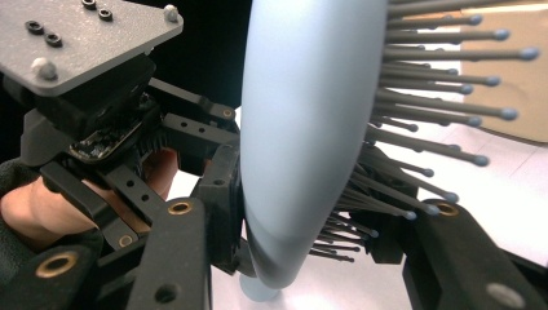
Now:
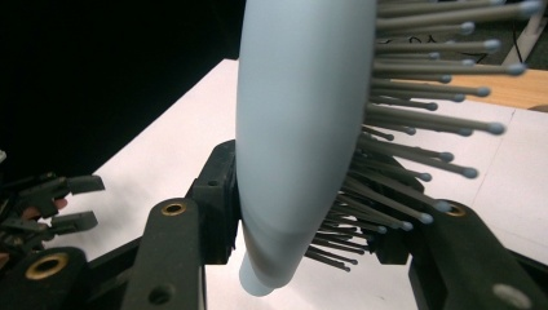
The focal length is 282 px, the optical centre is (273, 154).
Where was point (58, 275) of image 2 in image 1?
on the gripper
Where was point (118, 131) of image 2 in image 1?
hidden
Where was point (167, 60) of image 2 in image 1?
hidden
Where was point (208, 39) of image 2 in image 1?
hidden
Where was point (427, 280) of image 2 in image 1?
on the gripper
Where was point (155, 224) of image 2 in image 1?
on the gripper
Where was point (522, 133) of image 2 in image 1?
out of view
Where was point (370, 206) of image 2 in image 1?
on the gripper
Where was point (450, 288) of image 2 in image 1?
on the gripper
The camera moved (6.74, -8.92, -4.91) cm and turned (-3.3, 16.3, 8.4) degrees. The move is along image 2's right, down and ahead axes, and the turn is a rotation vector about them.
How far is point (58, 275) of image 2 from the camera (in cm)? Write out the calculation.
Match in image 1: it moves with the camera, so can't triangulate
Depth by eye ≈ 5.3 cm
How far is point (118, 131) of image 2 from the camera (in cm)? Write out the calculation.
Match in image 1: hidden, so can't triangulate
Depth by eye ≈ 108.5 cm
